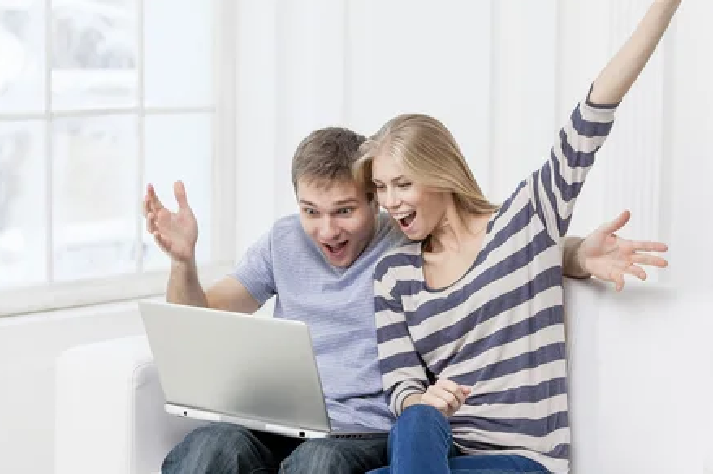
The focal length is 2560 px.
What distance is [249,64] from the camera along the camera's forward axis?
7137mm

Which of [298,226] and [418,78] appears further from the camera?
[418,78]

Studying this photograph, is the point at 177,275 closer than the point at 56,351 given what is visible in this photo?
Yes

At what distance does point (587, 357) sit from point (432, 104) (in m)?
2.21

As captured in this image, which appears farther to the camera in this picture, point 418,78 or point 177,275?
point 418,78

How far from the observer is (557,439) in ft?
14.3

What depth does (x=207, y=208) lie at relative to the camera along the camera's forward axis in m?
7.28

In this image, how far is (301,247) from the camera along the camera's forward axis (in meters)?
4.87

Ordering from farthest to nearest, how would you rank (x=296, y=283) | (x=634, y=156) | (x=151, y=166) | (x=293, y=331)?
(x=151, y=166)
(x=634, y=156)
(x=296, y=283)
(x=293, y=331)

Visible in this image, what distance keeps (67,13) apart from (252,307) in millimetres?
1772

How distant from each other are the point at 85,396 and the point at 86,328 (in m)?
1.72

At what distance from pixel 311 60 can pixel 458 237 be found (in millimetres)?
2429

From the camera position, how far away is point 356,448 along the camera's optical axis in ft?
13.9

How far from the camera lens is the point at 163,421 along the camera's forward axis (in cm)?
465

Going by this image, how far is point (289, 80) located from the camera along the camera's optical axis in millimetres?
7077

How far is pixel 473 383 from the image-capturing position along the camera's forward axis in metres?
4.41

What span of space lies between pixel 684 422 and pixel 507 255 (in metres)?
0.43

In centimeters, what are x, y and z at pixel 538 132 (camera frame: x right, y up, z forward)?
(44, 25, 617)

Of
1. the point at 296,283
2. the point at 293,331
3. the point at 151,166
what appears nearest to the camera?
the point at 293,331

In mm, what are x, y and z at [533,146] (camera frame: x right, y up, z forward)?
(429, 219, 6205)

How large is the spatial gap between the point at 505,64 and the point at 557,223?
6.25 feet

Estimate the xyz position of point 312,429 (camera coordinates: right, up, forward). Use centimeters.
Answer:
(-7, -32, 421)

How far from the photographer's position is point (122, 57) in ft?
22.3
